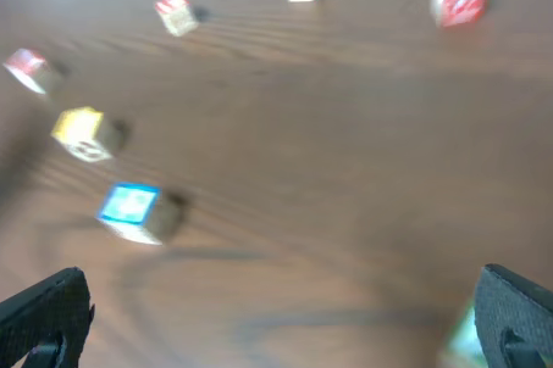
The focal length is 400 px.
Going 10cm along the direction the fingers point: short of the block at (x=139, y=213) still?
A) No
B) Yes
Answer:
B
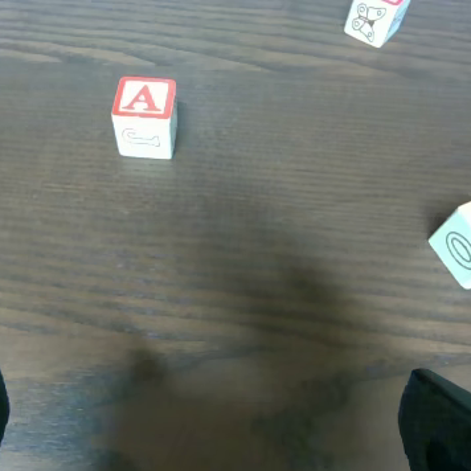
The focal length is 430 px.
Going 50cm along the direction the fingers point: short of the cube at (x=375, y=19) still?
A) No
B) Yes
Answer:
A
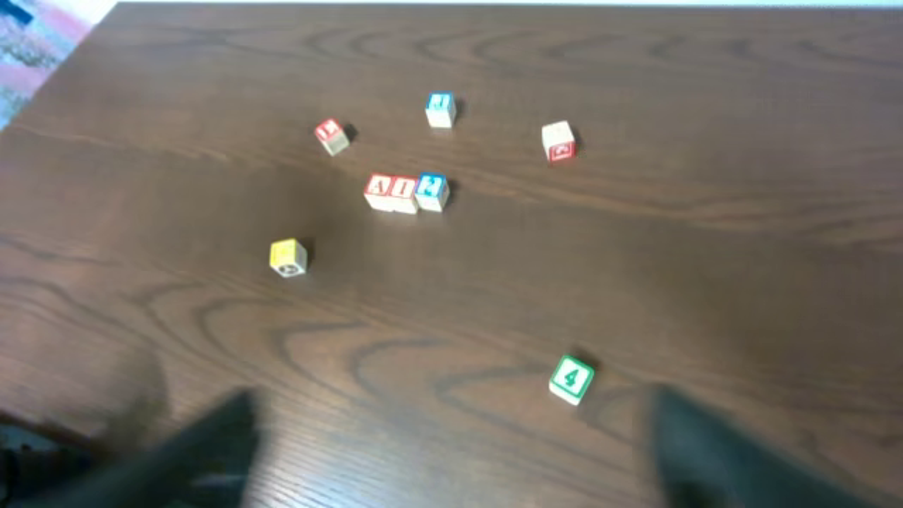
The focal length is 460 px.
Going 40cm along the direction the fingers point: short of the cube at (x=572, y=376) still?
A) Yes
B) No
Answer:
B
